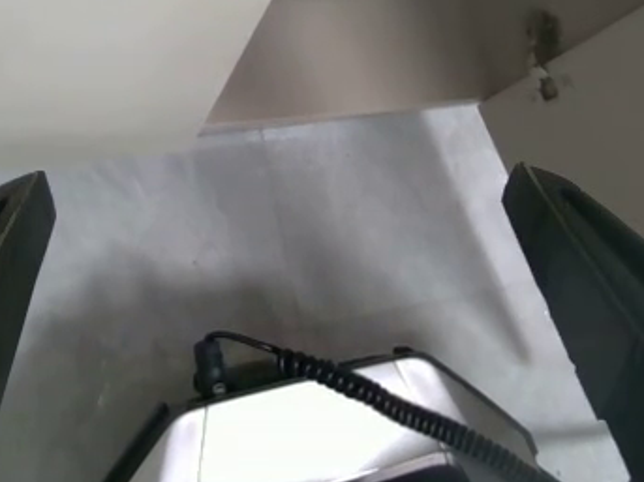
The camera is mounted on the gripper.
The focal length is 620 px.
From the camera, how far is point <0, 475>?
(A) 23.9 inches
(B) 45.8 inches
A
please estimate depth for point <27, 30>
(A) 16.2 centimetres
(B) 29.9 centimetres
B
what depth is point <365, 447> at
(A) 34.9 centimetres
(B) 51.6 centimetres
B
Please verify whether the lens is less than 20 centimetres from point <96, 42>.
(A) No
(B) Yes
A
